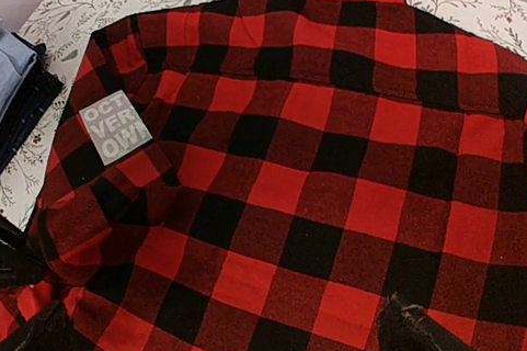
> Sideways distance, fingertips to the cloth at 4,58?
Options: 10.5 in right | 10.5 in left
10.5 in left
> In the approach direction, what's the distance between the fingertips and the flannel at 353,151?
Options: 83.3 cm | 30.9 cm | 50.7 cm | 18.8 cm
18.8 cm
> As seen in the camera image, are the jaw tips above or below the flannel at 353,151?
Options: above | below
below
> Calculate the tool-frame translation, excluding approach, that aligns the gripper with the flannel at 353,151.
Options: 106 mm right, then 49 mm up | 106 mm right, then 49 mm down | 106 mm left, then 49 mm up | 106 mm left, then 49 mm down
106 mm right, then 49 mm down
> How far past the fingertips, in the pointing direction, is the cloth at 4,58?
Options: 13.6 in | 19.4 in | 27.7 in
13.6 in
